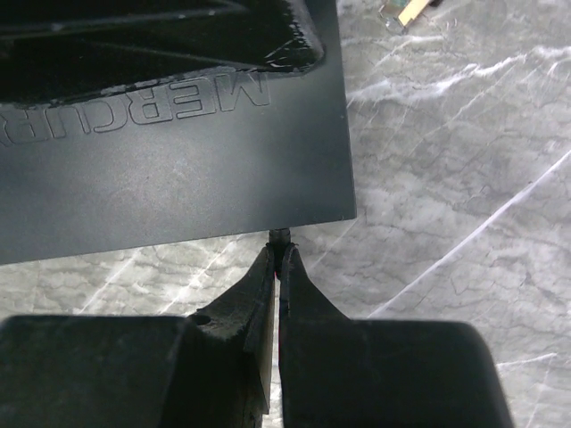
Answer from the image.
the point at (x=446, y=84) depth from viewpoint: 0.133 metres
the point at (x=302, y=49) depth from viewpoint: 0.095 metres
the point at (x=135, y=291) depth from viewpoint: 0.168 metres
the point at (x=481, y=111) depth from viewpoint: 0.136 metres
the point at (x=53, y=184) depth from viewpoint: 0.126 metres
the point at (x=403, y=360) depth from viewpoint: 0.031 metres
